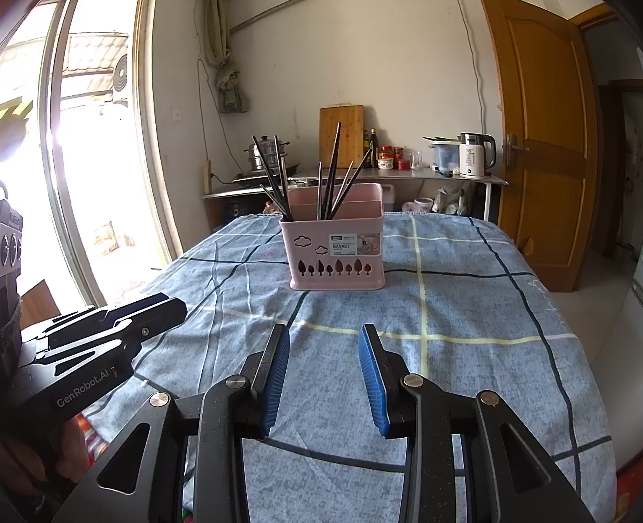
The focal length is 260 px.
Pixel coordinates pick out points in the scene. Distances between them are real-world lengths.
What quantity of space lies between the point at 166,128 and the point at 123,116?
1.433ft

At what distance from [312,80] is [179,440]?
196.3cm

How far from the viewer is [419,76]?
1286mm

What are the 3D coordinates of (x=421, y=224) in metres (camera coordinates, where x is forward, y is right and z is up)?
(0.590, 0.241, 0.089)

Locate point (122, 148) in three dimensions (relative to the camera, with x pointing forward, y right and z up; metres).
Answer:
(1.444, -1.572, 0.902)

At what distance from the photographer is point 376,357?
9.3cm

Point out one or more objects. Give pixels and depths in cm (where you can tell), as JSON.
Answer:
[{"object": "steel counter", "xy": [365, 177]}, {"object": "sliding glass door", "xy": [72, 153]}, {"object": "wooden door", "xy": [541, 145]}, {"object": "white electric kettle", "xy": [474, 155], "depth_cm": 104.7}]

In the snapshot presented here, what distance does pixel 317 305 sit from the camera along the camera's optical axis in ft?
1.15

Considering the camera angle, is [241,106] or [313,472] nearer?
[313,472]

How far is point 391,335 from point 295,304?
0.466 ft

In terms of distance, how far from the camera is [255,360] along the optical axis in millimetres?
93

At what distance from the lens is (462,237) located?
50.9 cm

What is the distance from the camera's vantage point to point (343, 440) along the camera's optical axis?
177 mm

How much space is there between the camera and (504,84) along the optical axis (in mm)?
875

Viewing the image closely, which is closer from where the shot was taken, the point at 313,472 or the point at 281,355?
the point at 281,355

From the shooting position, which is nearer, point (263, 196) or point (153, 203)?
point (153, 203)

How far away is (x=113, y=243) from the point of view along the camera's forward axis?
315.8cm

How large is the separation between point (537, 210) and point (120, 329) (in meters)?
1.75
